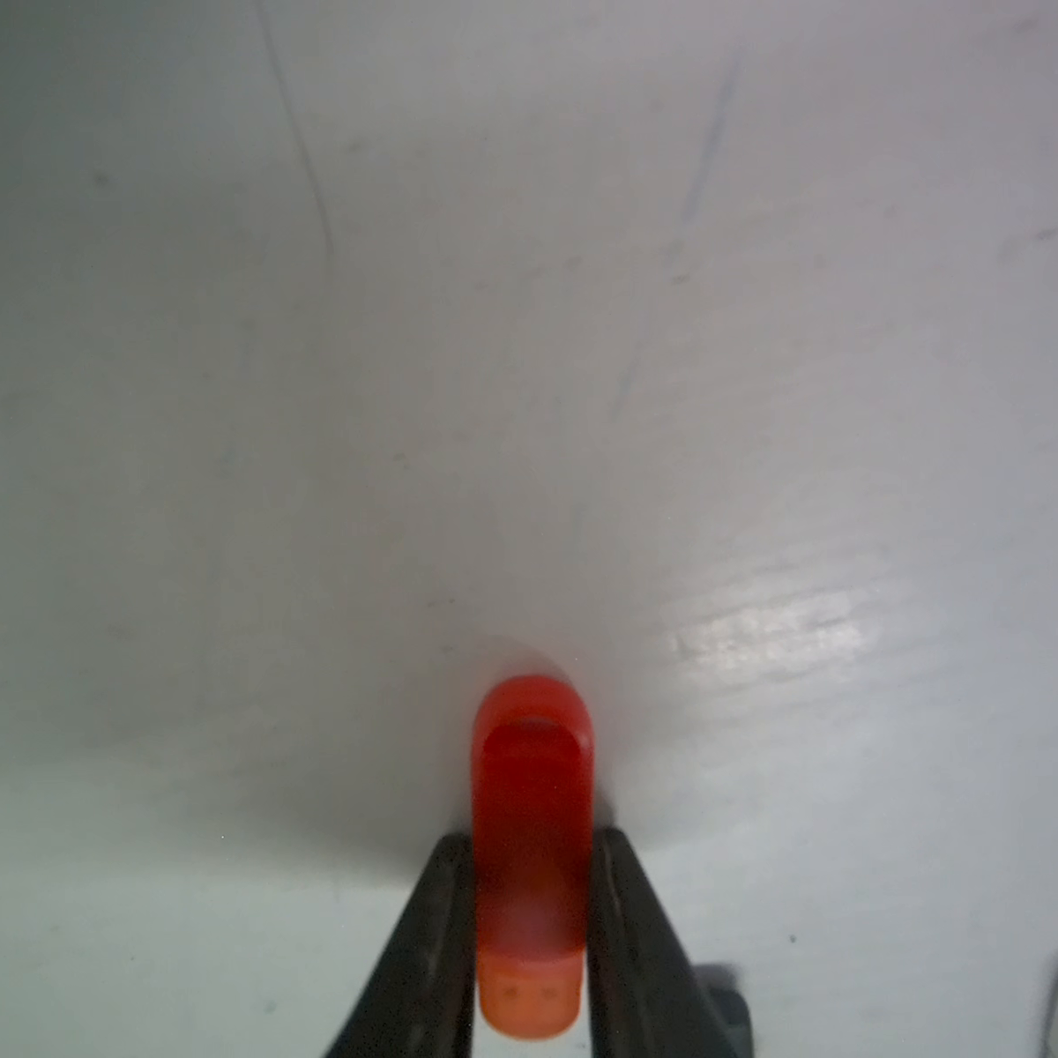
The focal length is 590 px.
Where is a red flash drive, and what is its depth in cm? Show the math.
Position in the image: (530, 725)
Endpoints: (473, 856), (589, 858)
Apparent size = √((589 − 473)² + (858 − 856)²) = 116 px
Physical size ≈ 1.6 cm
Depth = focal length × physical size ÷ apparent size = 590 × 1.6 ÷ 116 = 8.1 cm
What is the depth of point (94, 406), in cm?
6.4
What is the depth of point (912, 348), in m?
0.063
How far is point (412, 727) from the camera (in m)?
0.079
